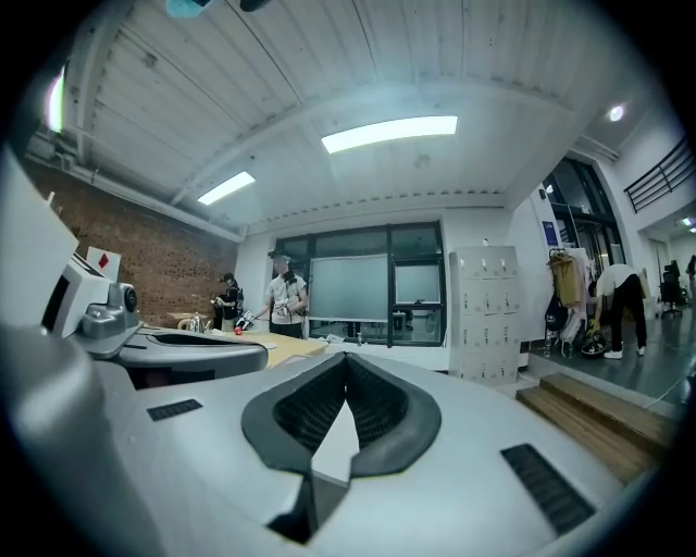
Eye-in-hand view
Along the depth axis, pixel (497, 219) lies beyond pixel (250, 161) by 1.3 feet.
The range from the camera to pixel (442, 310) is 8.3 feet.
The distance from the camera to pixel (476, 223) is 7.4 feet.
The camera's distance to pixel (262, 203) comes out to 9.1 feet.
